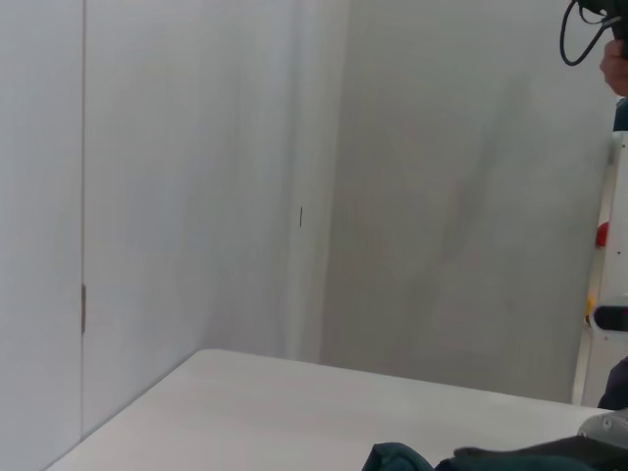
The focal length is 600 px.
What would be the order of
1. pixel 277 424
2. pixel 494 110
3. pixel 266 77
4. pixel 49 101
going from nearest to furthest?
pixel 49 101 → pixel 277 424 → pixel 266 77 → pixel 494 110

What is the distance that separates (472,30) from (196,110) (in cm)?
88.1

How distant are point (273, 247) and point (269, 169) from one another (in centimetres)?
14.1

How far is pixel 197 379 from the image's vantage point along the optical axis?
2.241 ft

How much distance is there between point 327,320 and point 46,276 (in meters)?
1.042

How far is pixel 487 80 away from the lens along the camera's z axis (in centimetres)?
132.3

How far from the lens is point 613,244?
1355 mm

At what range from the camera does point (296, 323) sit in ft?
3.962

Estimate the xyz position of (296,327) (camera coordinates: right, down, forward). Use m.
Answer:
(-0.022, 0.182, 1.213)

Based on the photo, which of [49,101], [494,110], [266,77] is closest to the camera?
[49,101]

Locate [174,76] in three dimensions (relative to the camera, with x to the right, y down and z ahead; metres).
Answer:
(-0.129, -0.157, 0.582)

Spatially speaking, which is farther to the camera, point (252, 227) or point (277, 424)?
point (252, 227)

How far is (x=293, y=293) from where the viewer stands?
1.148 meters

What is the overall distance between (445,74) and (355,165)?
280mm

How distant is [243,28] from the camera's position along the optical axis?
0.738 meters

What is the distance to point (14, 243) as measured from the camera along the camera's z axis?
405mm

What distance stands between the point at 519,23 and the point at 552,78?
0.456 ft

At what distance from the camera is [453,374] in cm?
142.5

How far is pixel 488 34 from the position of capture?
1309mm

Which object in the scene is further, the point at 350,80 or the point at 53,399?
the point at 350,80

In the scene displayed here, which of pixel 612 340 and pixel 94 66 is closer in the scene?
pixel 94 66

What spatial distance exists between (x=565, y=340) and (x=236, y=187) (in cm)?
96.8

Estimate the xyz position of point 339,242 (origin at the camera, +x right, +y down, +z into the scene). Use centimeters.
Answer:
(7.4, 1.2, 140.6)
